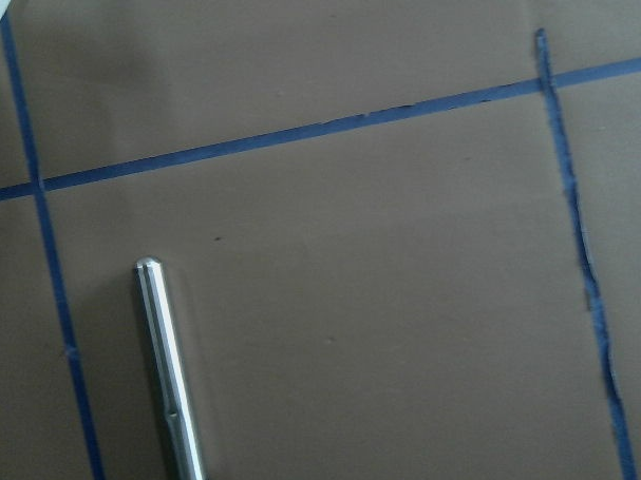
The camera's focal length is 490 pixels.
Need depth of the spot at <371, 240> from the camera. Answer in millimeters.
Answer:
370 millimetres
how far away is the spot at <6, 144> from the camera in this shot
Answer in millimeters.
Answer:
393 millimetres
quick q: the spot at <101, 367> under 200 millimetres from the cam?
Answer:
No
Camera-to-spot at <527, 42> range? Answer in millimeters.
Answer:
358 millimetres
distance from camera to the spot at <342, 183>? Answer in millimeters.
Answer:
371 millimetres
Tell me how far it is between the spot at <428, 29> and the spot at <101, 367>. Answer in millimeters.
Answer:
362 millimetres
Give me the range from the camera to the spot at <94, 277>. Answer in millimeters.
Answer:
389 millimetres
Measure how far the spot at <6, 144> and the spot at <342, 183> are from each other. Answer in millimeters.
Answer:
272 millimetres
